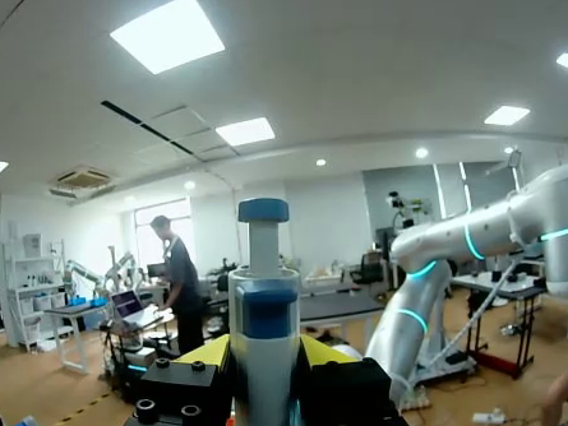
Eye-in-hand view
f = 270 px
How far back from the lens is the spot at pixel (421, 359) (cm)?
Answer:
Around 190.7 cm.
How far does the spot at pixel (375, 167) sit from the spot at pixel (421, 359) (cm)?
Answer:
Around 396.2 cm.
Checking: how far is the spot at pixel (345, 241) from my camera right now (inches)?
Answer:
Around 203.8 in.
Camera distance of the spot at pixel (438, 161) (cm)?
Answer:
Around 488.4 cm.
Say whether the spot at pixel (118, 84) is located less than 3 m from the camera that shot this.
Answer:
Yes.
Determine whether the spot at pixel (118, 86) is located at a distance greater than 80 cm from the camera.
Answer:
Yes.
